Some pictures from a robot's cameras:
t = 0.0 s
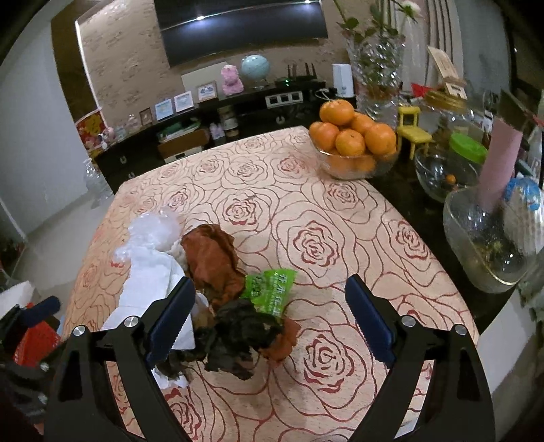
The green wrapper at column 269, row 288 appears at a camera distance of 22cm.
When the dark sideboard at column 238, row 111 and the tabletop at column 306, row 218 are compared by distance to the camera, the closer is the tabletop.
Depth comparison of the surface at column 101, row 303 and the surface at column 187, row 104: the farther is the surface at column 187, row 104.
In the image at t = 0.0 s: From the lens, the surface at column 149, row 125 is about 111cm away.
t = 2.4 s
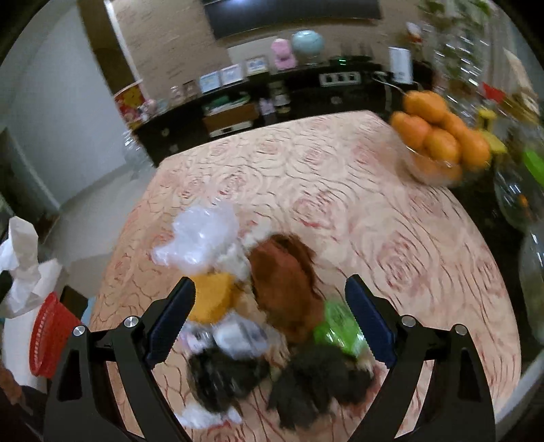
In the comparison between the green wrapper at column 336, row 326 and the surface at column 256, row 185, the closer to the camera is the green wrapper at column 336, row 326.
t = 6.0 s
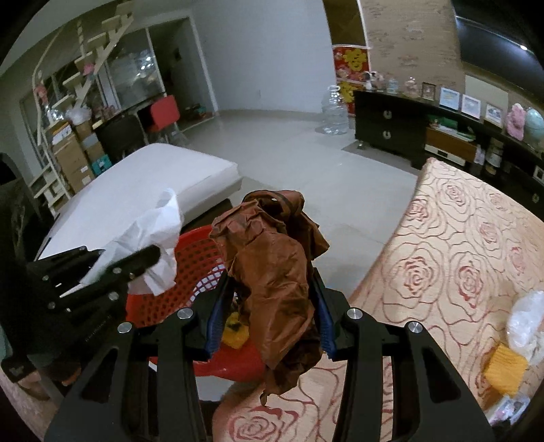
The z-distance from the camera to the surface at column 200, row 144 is 217cm.
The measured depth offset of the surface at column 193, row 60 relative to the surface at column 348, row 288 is 204cm.
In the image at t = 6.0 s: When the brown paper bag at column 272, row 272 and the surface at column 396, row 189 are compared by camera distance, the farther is the surface at column 396, row 189.
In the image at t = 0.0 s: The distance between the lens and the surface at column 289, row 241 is 29cm.
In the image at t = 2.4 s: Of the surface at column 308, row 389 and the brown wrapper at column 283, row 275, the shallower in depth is the surface at column 308, row 389.
